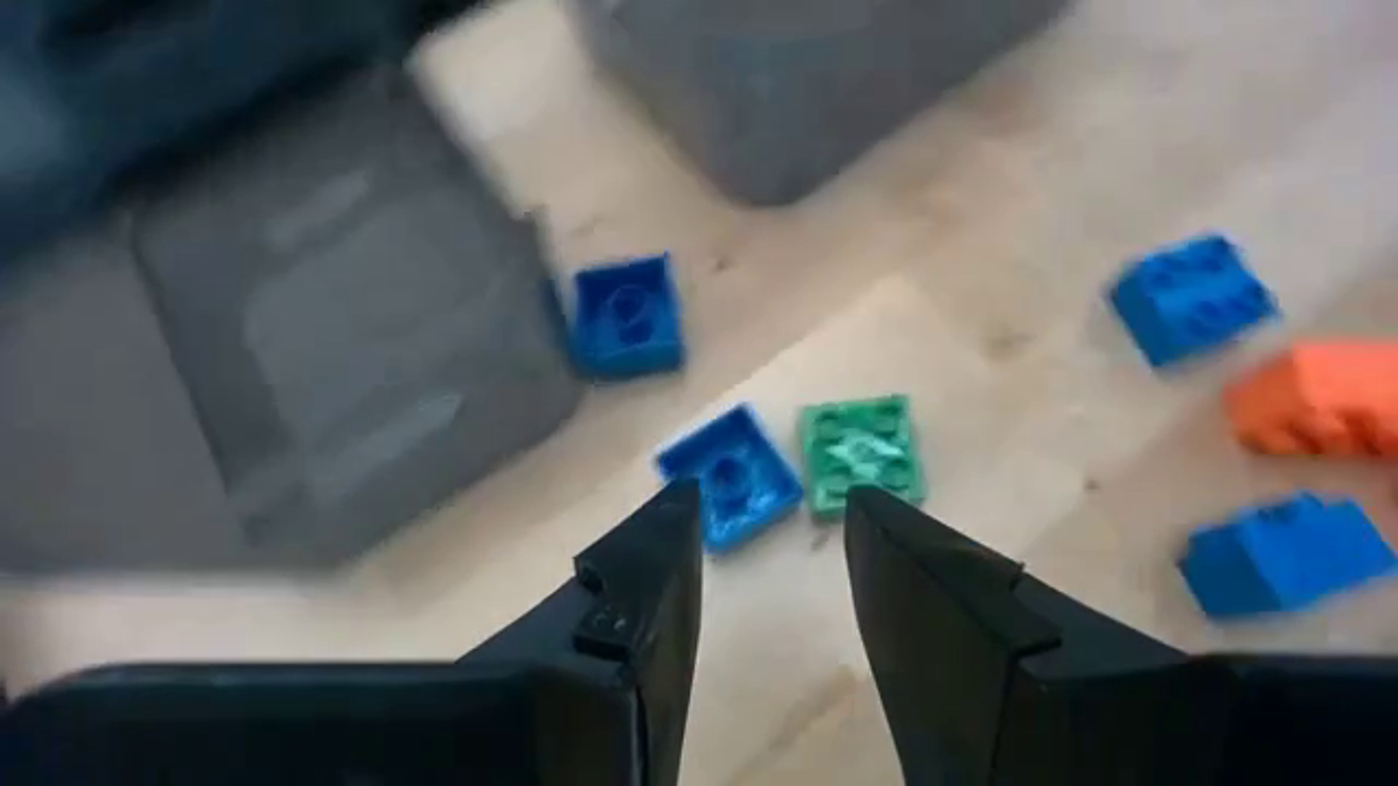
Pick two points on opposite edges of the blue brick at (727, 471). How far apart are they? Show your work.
True size ≈ 3.4 cm
Endpoints: (701, 429), (763, 530)
Size in pixels = √((763 - 701)² + (530 - 429)²) = 119 px
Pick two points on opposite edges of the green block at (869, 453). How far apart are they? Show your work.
True size ≈ 3.3 cm
Endpoints: (807, 464), (917, 446)
Size in pixels = √((917 - 807)² + (464 - 446)²) = 111 px
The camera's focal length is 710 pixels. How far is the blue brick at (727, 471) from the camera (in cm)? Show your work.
Depth = focal length · true size / size in pixels = 710 · 3.4 / 119 = 20.3 cm
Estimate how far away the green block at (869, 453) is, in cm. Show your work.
Depth = focal length · true size / size in pixels = 710 · 3.3 / 111 = 21.1 cm
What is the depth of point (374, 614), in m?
0.218
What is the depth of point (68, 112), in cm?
24.4
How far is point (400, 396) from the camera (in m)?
0.243
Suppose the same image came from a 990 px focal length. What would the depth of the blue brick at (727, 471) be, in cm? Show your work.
Depth = focal length · true size / size in pixels = 990 · 3.4 / 119 = 28.3 cm
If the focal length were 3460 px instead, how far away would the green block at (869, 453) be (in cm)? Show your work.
Depth = focal length · true size / size in pixels = 3460 · 3.3 / 111 = 102.9 cm
